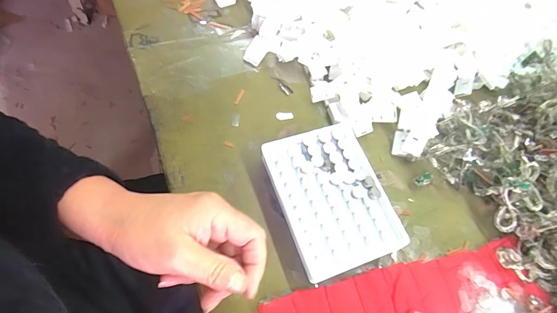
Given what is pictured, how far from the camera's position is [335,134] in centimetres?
32.6

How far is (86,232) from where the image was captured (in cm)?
22.8

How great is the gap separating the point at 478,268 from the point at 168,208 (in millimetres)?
284

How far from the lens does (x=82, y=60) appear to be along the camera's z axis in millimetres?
1158

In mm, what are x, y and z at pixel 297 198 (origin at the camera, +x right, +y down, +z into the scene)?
(18, 38, 299)

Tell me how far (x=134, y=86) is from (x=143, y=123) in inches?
5.31

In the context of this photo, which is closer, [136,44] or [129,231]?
[129,231]

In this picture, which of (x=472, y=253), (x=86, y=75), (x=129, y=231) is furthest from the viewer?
(x=86, y=75)

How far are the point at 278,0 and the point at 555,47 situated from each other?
1.275 ft

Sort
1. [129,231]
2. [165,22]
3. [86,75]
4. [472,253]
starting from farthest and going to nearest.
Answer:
[86,75]
[165,22]
[472,253]
[129,231]

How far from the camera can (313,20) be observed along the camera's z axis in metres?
0.404

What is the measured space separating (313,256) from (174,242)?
12.0 cm

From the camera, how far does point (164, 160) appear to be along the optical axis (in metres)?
0.323

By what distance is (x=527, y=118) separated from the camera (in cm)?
38.8

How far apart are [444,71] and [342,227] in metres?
0.259

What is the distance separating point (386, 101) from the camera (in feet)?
1.227

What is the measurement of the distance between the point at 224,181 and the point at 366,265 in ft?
0.503

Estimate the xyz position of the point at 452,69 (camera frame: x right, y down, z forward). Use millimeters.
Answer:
(219, -109, 413)

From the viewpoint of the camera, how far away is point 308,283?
284 mm

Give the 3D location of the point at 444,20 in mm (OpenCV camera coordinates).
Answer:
(215, -176, 426)

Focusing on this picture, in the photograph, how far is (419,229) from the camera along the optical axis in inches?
12.81

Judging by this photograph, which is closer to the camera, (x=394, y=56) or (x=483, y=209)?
(x=483, y=209)

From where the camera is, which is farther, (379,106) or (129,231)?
(379,106)
